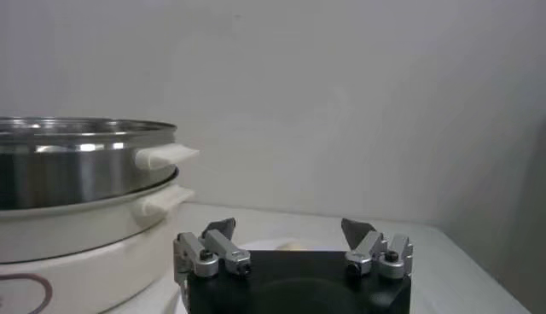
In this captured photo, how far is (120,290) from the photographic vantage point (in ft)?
1.118

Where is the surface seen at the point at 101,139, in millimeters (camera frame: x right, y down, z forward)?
(-186, -20, 297)

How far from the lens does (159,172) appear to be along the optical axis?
37.1 centimetres

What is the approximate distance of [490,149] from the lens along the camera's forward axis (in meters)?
0.612

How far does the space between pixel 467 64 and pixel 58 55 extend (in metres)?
0.978

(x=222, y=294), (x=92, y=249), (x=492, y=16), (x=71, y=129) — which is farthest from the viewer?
(x=492, y=16)

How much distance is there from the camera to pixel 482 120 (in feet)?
1.977

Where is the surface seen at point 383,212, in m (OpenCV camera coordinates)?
(0.259, 0.130, 0.672)

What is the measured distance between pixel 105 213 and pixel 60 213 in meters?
0.041

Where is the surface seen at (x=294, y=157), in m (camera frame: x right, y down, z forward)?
(0.045, -0.002, 0.677)

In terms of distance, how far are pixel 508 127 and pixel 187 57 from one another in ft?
2.430

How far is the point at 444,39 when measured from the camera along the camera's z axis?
23.00 inches

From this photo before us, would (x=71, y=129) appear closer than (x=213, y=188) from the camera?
Yes

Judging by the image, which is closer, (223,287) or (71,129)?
(223,287)

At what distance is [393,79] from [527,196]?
39.9cm

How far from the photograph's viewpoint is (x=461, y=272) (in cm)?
48.7

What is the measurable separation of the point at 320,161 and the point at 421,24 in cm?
36.4

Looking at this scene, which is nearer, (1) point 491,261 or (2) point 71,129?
(2) point 71,129

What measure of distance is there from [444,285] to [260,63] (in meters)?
0.562

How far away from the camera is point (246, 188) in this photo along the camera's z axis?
0.708m

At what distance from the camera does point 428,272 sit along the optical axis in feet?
1.575

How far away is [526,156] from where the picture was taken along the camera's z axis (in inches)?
23.83

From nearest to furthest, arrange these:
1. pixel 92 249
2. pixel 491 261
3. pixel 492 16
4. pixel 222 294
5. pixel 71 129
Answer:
pixel 222 294, pixel 92 249, pixel 71 129, pixel 492 16, pixel 491 261
